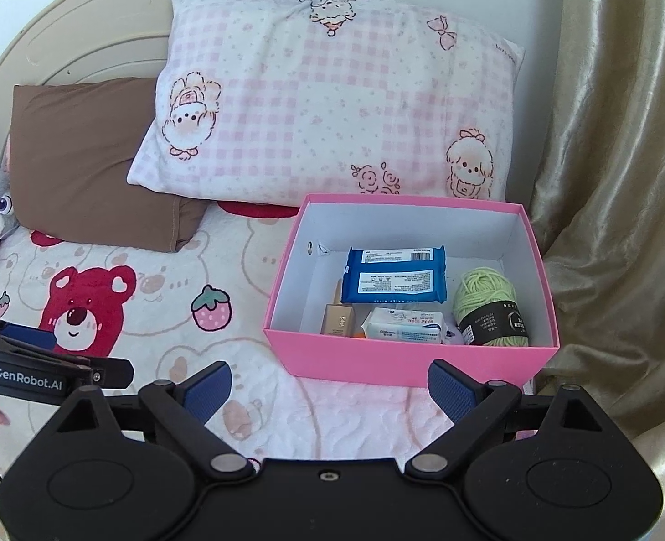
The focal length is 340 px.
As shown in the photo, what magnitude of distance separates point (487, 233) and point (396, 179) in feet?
0.555

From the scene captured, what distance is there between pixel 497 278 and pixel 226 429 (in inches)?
14.05

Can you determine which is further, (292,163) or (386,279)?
(292,163)

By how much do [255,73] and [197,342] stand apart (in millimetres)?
420

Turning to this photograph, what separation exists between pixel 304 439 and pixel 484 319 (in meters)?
0.231

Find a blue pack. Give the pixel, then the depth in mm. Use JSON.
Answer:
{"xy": [394, 275], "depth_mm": 408}

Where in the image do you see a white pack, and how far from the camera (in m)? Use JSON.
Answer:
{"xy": [405, 328], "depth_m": 0.339}

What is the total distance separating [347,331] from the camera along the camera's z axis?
38.8 cm

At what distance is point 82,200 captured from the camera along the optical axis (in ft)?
1.781

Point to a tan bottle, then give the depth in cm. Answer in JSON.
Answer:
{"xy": [339, 319], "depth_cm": 39.7}

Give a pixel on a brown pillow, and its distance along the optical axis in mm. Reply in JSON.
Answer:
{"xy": [86, 163], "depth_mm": 529}

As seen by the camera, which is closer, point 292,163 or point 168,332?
point 168,332

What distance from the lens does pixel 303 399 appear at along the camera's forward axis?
1.195ft

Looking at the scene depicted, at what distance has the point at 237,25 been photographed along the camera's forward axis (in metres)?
0.435

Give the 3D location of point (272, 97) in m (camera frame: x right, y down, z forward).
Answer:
(-0.095, -0.279, 0.489)

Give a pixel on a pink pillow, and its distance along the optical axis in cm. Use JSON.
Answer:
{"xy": [332, 99], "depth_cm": 49.7}

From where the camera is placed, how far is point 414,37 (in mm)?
457

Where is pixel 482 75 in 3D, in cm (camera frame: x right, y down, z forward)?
(26.0, -34.2, 47.6)

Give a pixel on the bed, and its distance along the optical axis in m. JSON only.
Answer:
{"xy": [287, 410], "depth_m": 0.354}

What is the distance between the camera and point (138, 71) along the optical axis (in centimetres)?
56.5

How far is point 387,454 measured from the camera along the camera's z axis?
1.024ft

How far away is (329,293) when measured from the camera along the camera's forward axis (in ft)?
1.514
